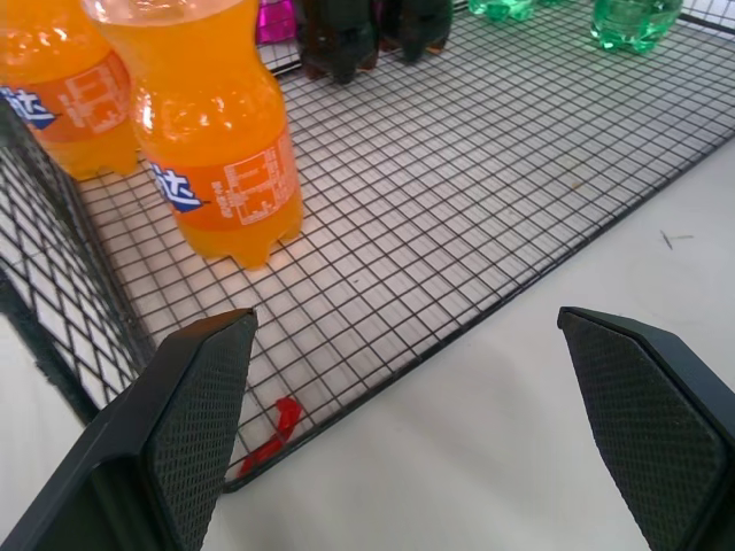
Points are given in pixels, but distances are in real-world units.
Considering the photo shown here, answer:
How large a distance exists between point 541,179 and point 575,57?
164 millimetres

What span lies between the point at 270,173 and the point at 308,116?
0.144 metres

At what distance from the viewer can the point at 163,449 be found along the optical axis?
0.202ft

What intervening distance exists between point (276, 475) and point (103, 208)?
19.6cm

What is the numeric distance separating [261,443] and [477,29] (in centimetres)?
38.6

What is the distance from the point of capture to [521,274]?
0.221 m

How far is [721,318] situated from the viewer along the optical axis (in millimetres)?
200

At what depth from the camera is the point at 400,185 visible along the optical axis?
269 mm

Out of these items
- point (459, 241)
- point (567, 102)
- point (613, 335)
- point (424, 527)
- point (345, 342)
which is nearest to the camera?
point (613, 335)

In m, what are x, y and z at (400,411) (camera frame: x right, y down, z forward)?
(0.013, 0.053, 0.180)

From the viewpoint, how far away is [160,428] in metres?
0.061

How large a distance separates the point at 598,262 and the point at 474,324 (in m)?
0.075

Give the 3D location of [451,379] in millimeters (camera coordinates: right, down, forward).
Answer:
(35, 42, 187)

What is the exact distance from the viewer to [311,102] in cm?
33.3

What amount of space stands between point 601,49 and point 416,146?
0.201 m

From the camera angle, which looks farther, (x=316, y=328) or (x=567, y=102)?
(x=567, y=102)

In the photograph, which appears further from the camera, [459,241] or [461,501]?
[459,241]

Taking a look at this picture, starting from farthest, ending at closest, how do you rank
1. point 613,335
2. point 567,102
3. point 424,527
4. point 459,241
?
point 567,102, point 459,241, point 424,527, point 613,335

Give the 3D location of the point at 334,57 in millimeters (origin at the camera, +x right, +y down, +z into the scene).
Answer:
(-22, -156, 317)

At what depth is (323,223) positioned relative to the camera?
253 millimetres

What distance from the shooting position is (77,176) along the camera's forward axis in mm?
277

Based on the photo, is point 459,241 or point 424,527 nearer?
point 424,527

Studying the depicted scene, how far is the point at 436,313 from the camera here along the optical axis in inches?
8.26
